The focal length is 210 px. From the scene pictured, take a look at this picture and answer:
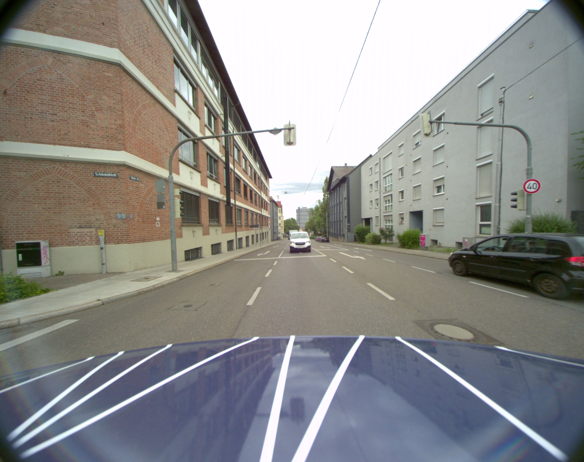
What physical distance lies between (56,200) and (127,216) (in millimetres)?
2014

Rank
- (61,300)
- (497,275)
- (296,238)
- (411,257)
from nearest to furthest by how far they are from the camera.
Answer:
(61,300)
(497,275)
(411,257)
(296,238)

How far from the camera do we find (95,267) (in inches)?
295

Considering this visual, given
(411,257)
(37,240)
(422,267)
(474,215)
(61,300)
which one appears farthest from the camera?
(474,215)

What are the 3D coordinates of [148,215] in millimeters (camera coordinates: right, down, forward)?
(-6390, -774, 9055)

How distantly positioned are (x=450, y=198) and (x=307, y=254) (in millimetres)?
12788

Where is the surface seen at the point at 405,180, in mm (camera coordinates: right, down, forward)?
(13025, -6155, 23770)

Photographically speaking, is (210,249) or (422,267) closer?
(422,267)

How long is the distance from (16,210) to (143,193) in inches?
137

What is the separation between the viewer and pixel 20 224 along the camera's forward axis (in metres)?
6.78

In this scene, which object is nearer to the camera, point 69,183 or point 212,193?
point 69,183

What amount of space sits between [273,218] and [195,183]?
56.2 metres

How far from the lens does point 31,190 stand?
683 centimetres

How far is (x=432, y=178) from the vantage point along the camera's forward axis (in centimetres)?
1915

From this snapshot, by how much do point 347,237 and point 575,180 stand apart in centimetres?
3020

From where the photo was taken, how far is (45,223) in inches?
276

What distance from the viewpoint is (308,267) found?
33.1ft

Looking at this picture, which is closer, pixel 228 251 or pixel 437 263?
pixel 437 263

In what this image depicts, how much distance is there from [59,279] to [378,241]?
89.7 ft

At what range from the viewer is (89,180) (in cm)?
734

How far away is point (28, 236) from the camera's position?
6852 mm

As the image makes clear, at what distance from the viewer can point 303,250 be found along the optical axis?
17.4 m

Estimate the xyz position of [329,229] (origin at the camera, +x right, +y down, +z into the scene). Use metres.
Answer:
(12.28, -1.21, 68.44)
